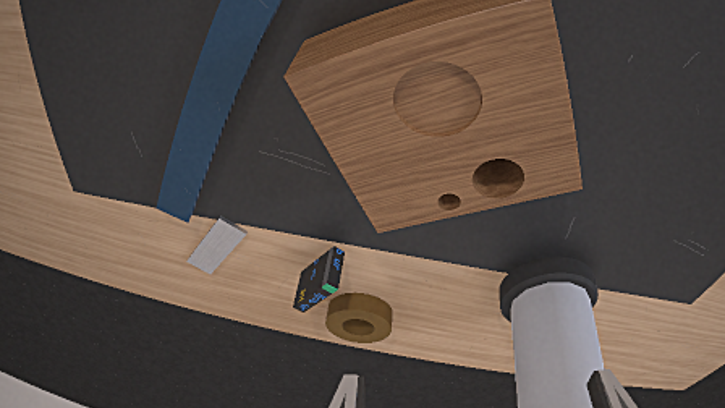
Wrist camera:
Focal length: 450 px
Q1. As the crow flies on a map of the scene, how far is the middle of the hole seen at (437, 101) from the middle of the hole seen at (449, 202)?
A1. 6.9cm

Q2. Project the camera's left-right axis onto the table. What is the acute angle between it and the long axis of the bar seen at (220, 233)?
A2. 51 degrees

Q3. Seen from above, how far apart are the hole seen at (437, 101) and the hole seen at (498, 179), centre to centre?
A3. 6.1cm

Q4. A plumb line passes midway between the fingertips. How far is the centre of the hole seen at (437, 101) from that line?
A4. 1.3cm

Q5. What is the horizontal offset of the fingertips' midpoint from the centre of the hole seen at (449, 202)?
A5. 7.3cm

